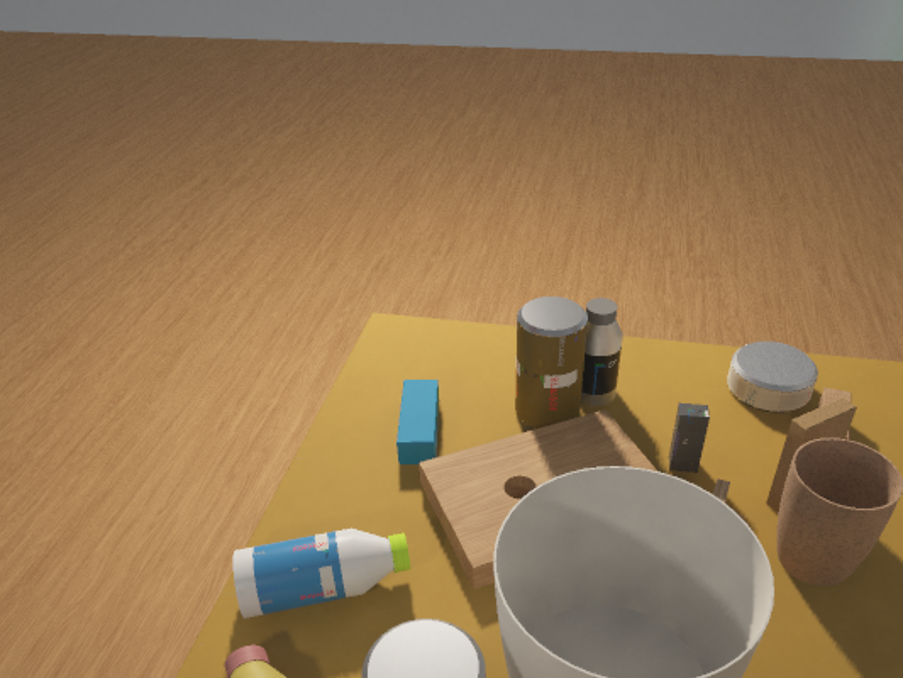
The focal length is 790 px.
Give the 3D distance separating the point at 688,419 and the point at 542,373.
0.139 metres
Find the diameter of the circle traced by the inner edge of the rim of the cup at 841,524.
0.075 metres
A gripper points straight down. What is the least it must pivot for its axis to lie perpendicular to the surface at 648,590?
82°
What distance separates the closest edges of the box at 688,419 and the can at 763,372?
0.102 metres
